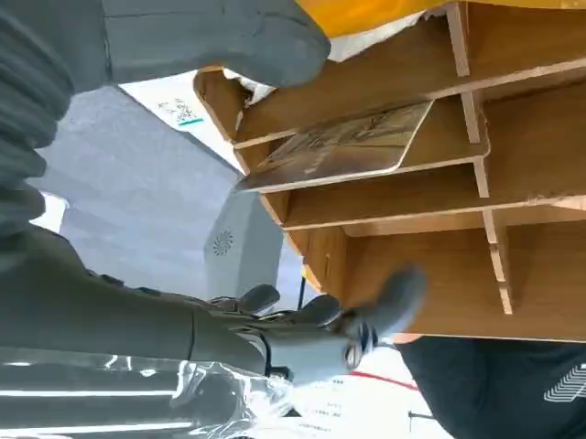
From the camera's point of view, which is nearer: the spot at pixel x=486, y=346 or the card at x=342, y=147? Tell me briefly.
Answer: Going with the card at x=342, y=147.
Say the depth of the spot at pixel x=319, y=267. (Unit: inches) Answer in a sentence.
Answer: It's roughly 9.3 inches from the lens.
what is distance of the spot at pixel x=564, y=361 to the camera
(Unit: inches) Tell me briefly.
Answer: Depth: 22.3 inches.
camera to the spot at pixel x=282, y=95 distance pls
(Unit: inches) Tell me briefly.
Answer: Around 6.8 inches.
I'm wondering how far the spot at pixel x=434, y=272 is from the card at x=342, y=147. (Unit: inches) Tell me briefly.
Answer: Best guess: 5.4 inches.
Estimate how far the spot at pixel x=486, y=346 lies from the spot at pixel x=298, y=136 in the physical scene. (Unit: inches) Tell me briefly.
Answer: Somewhere around 24.1 inches.
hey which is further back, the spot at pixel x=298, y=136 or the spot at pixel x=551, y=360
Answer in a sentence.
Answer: That would be the spot at pixel x=551, y=360.
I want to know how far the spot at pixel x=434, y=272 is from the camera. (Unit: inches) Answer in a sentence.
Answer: That's 9.0 inches.
